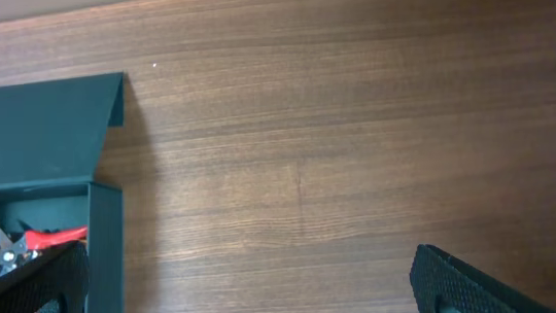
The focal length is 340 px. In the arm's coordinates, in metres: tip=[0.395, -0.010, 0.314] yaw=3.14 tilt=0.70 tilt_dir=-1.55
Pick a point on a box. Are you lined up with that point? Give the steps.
Box: at (10, 175)
Spot straight below the gripper: (258, 238)
Offset right in the image ≈ -0.274 m
Offset up in the image ≈ 0.066 m
Image right, in the arm's axes = (cos(yaw), sin(yaw)) = (cos(3.14), sin(3.14)) = (-1.000, 0.002)
Image up, in the arm's axes = (-sin(yaw), cos(yaw)) = (-0.002, -1.000)
Move = offset right × image right + offset up × image up = -0.274 × (-1.000, 0.002) + 0.066 × (-0.002, -1.000) = (0.274, -0.067) m
New position = tip + move = (0.395, -0.010) + (0.274, -0.067) = (0.669, -0.077) m
Length of the move = √(0.274² + (-0.067)²) = 0.282 m
Lined up (within 0.02 m)? 0.282 ≥ 0.02, so no
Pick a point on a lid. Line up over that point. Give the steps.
Lid: at (26, 143)
Spot straight below the gripper: (258, 238)
Offset right in the image ≈ -0.277 m
Offset up in the image ≈ 0.107 m
Image right, in the arm's axes = (cos(yaw), sin(yaw)) = (cos(3.14), sin(3.14)) = (-1.000, 0.002)
Image up, in the arm's axes = (-sin(yaw), cos(yaw)) = (-0.002, -1.000)
Move = offset right × image right + offset up × image up = -0.277 × (-1.000, 0.002) + 0.107 × (-0.002, -1.000) = (0.277, -0.108) m
New position = tip + move = (0.395, -0.010) + (0.277, -0.108) = (0.672, -0.118) m
Length of the move = √(0.277² + (-0.108)²) = 0.297 m
Already lined up (within 0.02 m)? 0.297 ≥ 0.02, so no
